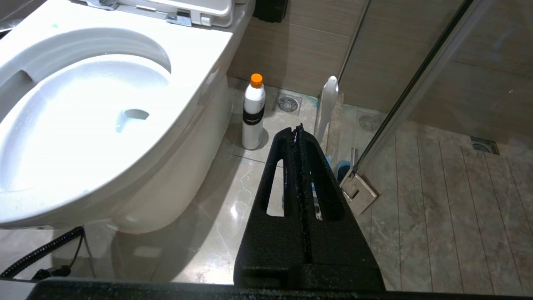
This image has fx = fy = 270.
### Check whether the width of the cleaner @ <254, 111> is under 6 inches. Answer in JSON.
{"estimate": true}

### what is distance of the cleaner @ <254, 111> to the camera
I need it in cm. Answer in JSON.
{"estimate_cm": 76.9}

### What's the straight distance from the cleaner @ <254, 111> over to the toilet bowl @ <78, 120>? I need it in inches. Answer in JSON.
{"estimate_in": 16.5}

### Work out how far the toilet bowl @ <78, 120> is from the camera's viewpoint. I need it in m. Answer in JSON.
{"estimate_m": 0.577}

